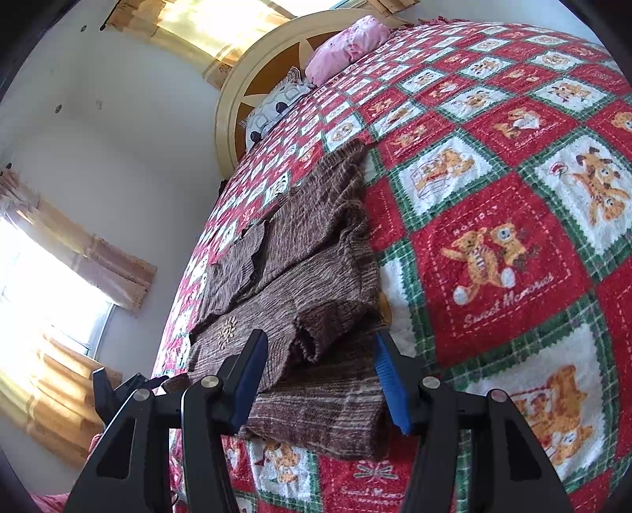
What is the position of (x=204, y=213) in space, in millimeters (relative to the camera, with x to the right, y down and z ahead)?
(-1090, -544, 2080)

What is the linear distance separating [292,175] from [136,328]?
153.5 cm

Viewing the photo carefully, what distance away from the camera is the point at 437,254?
13.6cm

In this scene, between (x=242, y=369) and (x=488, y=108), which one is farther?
(x=488, y=108)

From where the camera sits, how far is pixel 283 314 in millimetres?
228

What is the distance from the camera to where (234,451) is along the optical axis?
0.621ft

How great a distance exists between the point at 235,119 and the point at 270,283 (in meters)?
1.77

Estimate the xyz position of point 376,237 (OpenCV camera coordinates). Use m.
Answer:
(0.044, -0.026, 0.184)

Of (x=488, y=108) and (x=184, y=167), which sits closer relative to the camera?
(x=488, y=108)

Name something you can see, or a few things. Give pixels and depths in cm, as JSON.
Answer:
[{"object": "sweater", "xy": [316, 284], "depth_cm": 20.6}]

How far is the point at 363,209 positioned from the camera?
0.659 ft

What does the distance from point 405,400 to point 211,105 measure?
81.77 inches

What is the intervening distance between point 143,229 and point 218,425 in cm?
205.5

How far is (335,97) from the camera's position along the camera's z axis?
0.61 meters

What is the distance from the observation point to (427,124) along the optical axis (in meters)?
0.22

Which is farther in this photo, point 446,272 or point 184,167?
point 184,167

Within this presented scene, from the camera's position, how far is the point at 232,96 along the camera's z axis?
134.6 cm

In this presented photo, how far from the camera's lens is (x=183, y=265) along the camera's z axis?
1.73 meters
